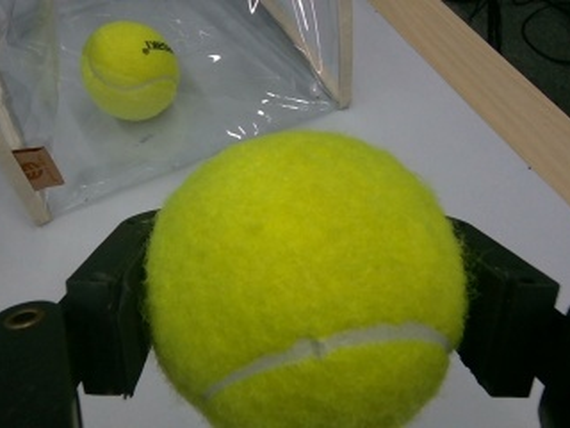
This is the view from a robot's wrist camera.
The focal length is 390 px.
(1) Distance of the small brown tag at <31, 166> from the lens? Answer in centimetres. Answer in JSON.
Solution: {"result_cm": 21.7}
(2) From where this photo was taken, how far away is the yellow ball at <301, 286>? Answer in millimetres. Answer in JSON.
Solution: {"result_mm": 59}
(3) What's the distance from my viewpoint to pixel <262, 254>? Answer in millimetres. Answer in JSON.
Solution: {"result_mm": 60}
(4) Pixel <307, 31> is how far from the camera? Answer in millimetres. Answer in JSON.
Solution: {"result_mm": 338}
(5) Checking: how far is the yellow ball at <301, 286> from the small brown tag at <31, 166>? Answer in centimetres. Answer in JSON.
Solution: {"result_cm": 22.3}
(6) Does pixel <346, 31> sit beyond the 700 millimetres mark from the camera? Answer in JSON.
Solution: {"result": false}
